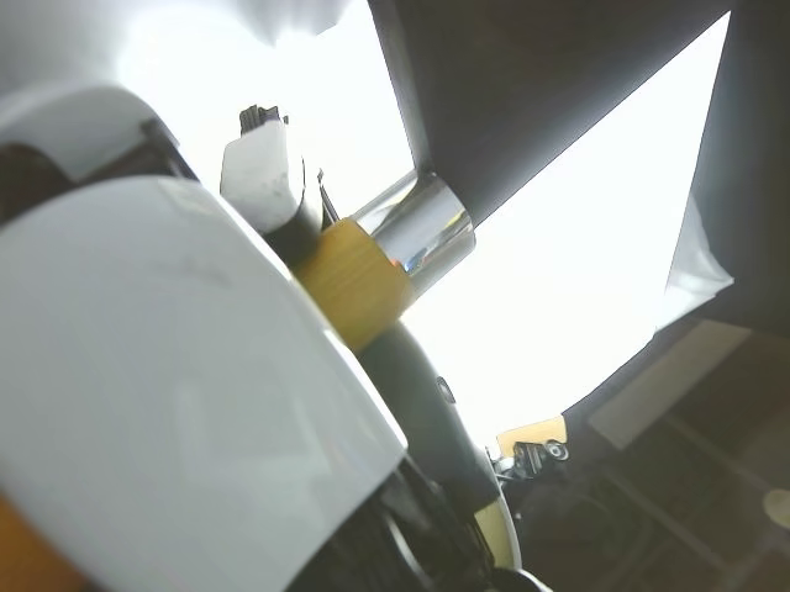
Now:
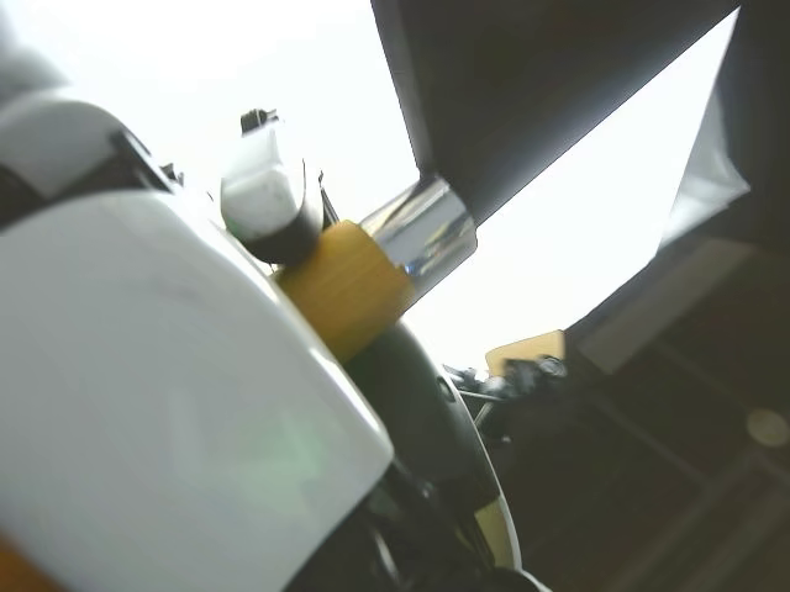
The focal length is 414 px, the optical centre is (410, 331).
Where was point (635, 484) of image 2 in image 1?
[651, 565]
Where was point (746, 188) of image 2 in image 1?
[730, 280]
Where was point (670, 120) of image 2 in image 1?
[655, 228]
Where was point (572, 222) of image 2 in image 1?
[573, 311]
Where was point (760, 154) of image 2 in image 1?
[737, 254]
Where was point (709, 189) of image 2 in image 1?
[695, 282]
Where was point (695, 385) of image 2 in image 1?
[708, 461]
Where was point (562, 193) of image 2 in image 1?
[563, 288]
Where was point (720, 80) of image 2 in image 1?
[693, 197]
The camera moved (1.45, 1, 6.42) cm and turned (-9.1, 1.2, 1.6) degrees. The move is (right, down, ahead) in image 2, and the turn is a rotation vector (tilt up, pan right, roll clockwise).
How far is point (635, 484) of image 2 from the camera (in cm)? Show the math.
Match in image 1: (651, 565)
Lens distortion: too large to triangulate
Depth by eye ≈ 184.0 cm
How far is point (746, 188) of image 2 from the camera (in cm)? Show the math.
Match in image 1: (730, 280)
Lens distortion: too large to triangulate
Depth by eye ≈ 60.6 cm
